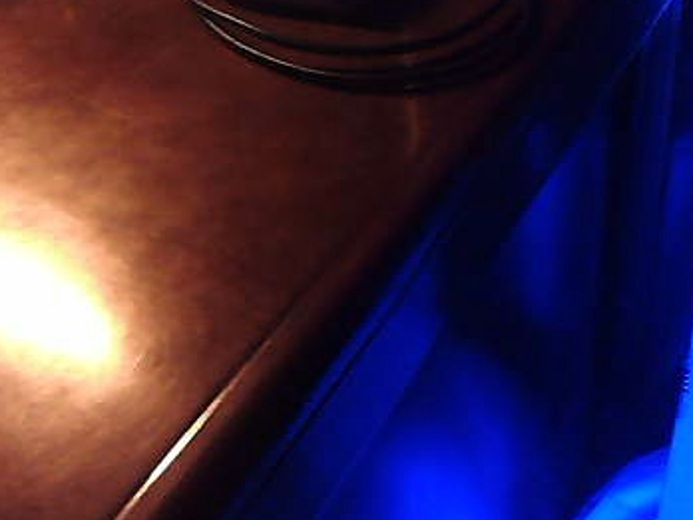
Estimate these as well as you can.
How big is the depth gap between point x=233, y=168 and point x=271, y=471 in inches? Just the number.
3.1
distance from camera to point x=263, y=389 in inches? Just the number.
9.6
What distance is there between point x=233, y=168 and point x=263, y=389 in inches? Just the number.
4.1
Looking at this photo, what's the depth of point x=462, y=222 in inches? Just the number.
12.4
Need the closer of point x=74, y=417 and point x=138, y=108 to the camera.
point x=74, y=417
Compute the depth of point x=168, y=291 in camera coordinates. In inches, please. Just the number.
10.9
